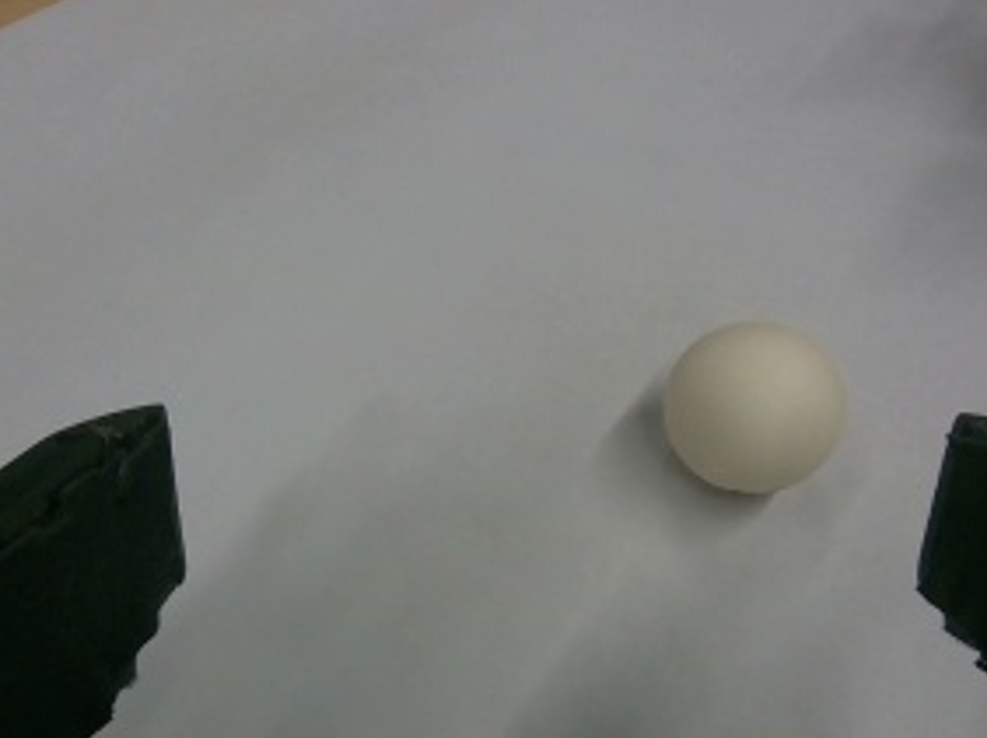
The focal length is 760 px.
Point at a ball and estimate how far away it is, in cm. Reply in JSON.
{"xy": [754, 407], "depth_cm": 16.2}
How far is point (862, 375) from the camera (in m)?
0.207
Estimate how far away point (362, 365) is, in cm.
21.2
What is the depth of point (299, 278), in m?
0.233
